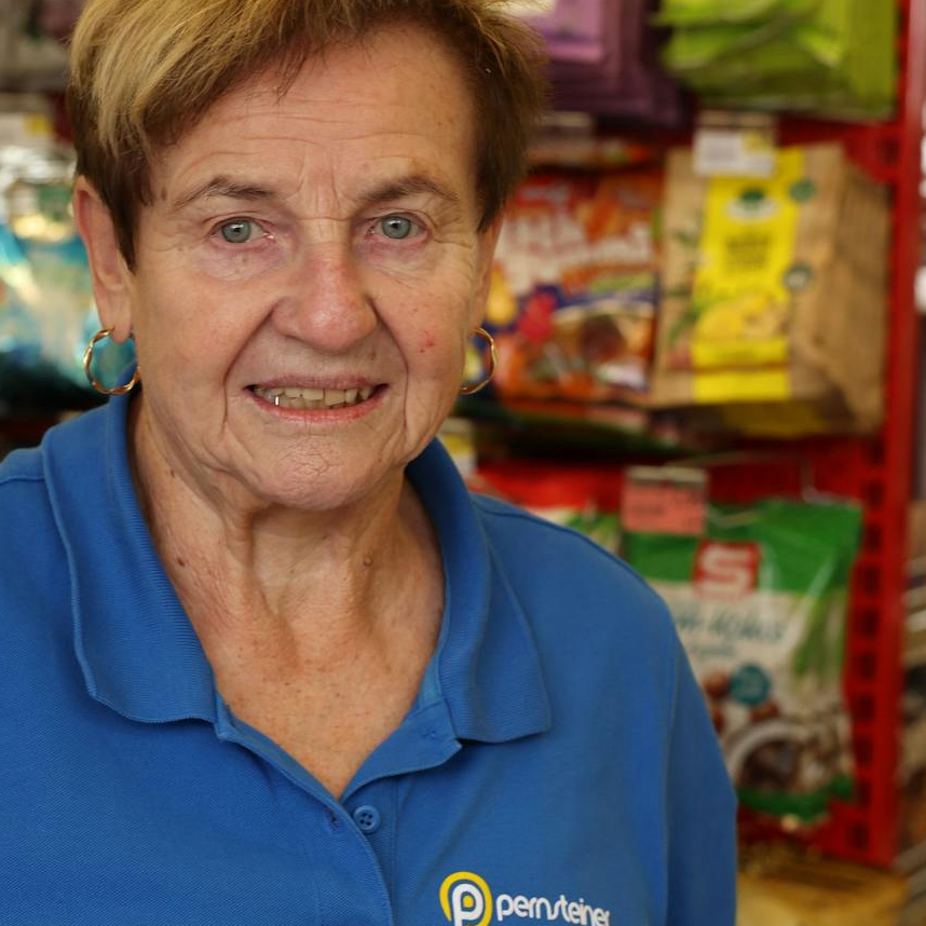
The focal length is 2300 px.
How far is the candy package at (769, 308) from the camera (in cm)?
255.7
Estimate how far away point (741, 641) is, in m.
2.568
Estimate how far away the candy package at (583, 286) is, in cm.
265.2
